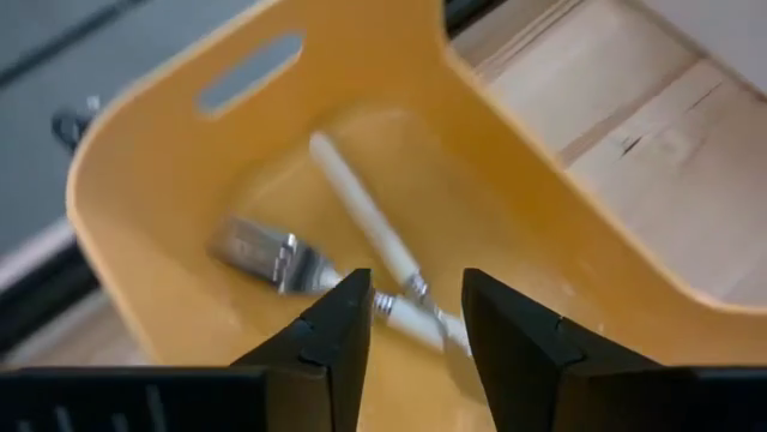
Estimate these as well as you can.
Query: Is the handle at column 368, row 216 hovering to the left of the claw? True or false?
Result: true
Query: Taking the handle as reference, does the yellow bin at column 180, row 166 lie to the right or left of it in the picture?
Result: left
